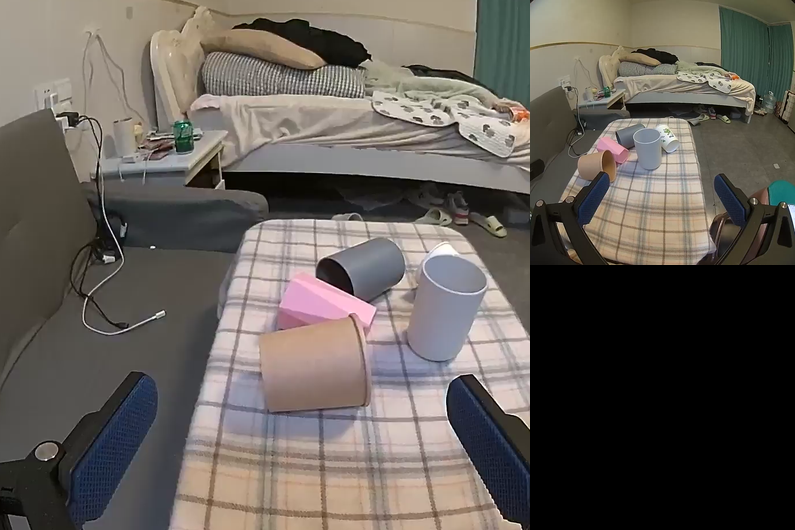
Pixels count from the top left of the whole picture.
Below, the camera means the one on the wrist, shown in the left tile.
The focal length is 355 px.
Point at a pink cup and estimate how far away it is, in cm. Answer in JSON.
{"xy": [323, 310], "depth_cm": 36.9}
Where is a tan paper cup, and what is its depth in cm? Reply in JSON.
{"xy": [314, 366], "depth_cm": 28.3}
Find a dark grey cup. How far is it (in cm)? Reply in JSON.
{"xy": [361, 267], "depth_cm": 41.5}
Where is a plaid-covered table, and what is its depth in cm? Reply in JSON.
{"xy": [343, 487], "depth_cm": 25.9}
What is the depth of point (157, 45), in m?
1.22
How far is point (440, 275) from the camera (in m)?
0.37
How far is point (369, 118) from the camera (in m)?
1.46
